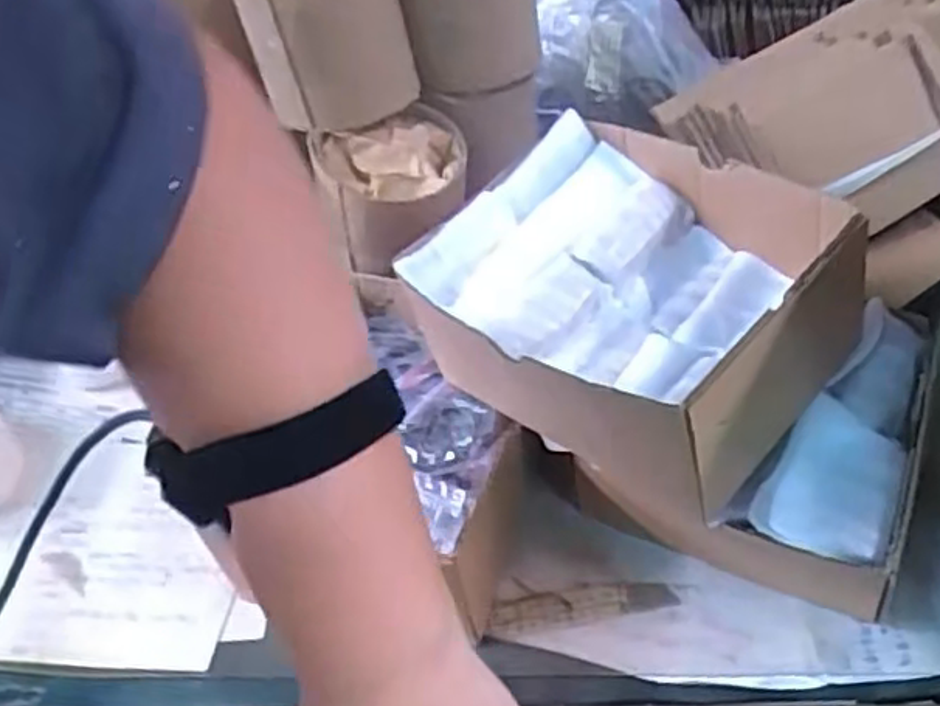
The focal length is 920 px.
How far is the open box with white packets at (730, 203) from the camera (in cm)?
49.9
